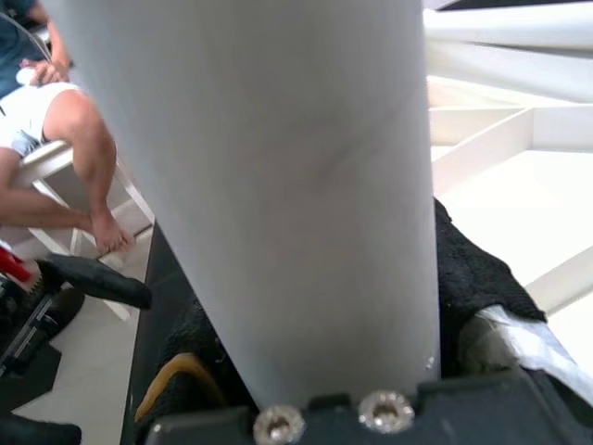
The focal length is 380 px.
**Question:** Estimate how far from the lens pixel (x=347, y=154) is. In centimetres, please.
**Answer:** 5.2

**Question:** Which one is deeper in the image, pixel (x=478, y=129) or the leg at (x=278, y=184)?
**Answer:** pixel (x=478, y=129)

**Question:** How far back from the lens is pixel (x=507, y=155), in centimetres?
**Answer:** 28.4

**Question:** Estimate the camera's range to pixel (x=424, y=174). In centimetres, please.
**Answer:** 6.1

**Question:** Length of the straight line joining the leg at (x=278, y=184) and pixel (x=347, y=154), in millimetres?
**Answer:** 10

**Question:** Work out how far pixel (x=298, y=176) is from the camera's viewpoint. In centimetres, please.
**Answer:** 5.2

